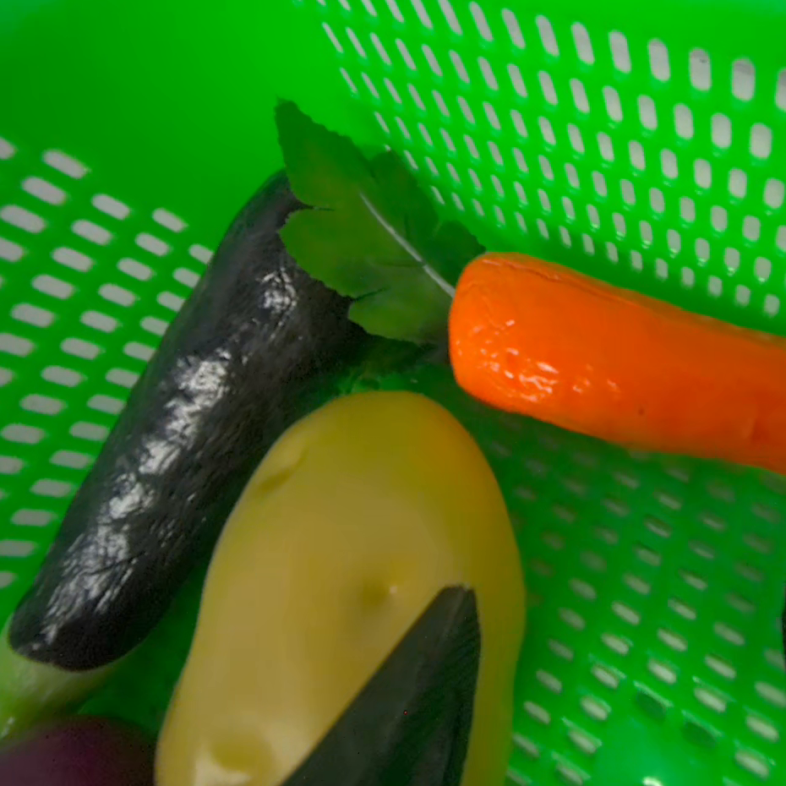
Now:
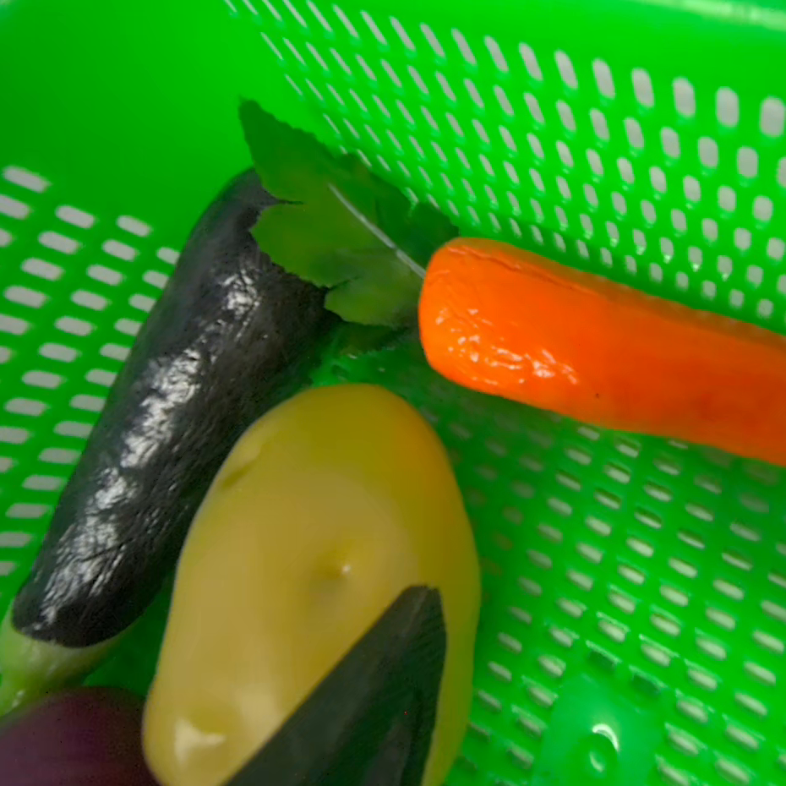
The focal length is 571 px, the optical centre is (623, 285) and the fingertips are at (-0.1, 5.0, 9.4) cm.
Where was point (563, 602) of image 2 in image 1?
[608, 638]
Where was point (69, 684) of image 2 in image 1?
[64, 712]
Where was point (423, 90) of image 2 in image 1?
[463, 78]
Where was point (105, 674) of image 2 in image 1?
[102, 702]
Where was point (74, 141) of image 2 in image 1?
[118, 128]
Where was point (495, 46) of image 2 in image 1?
[547, 27]
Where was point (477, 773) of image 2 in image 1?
out of view
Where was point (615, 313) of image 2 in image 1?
[657, 324]
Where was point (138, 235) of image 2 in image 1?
[171, 230]
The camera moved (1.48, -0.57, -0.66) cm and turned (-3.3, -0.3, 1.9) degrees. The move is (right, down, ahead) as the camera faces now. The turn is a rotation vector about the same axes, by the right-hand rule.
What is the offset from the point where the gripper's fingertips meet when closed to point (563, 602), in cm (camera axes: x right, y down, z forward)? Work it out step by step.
Same point in image 1: (608, 638)
Lens distortion: small
Without the rotation = (608, 638) rotated by (3.3, 0.3, -1.9) degrees = (622, 594)
Disparity in x = 622 - 563 = 59 px
Pixels from centre = 622 - 623 = -1 px
Depth = (focal length × move right - pixels from centre × move ahead) / disparity = (571 × 1.48 - (-1) × (-0.66)) / 59 = (845.08 - 0.66) / 59 = 844.42 / 59 = 14.3 cm
Right of the camera ≈ -1.5 cm
Down from the camera ≈ 7.4 cm
From the fingertips = (right, down, depth) - fingertips = (-1.5, 7.4, 14.3) - (-0.1, 5.0, 9.4) = (-1.4, 2.4, 4.9) cm
Would closing now pinch that exact spot? no
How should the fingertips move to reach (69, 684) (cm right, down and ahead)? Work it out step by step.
Same point in image 1: (64, 712)
Lens distortion: small
Without the rotation = (64, 712) rotated by (3.3, 0.3, -1.9) degrees = (105, 678)
Disparity in x = 105 - 69 = 36 px
Pixels from centre = 105 - 623 = -518 px
Depth = (focal length × move right - pixels from centre × move ahead) / disparity = (571 × 1.48 - (-518) × (-0.66)) / 36 = (845.08 - 341.88) / 36 = 503.2 / 36 = 14.0 cm
Right of the camera ≈ -13.7 cm
Down from the camera ≈ 9.2 cm
From the fingertips = (right, down, depth) - fingertips = (-13.7, 9.2, 14.0) - (-0.1, 5.0, 9.4) = (-13.6, 4.2, 4.6) cm
Would closing now pinch that exact spot? no
